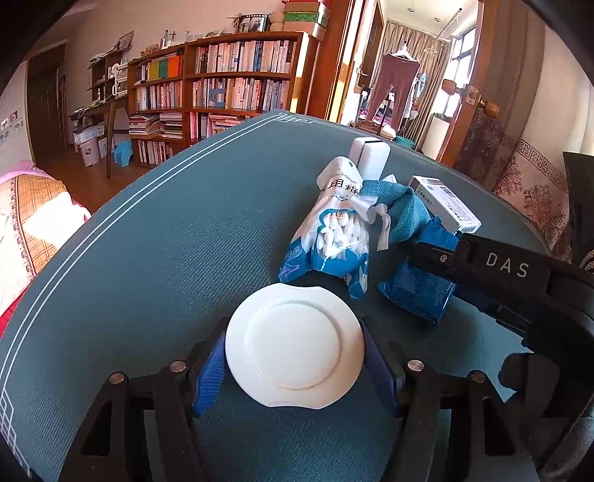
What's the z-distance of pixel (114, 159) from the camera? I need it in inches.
I'd estimate 68.1 in.
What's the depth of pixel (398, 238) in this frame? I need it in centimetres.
Its depth is about 14.9 cm.
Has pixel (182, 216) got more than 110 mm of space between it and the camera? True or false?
True.
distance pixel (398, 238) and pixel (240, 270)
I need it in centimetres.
11.5 cm
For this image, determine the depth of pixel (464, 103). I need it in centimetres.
About 36.8 cm.
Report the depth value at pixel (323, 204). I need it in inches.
Looks like 6.0 in.
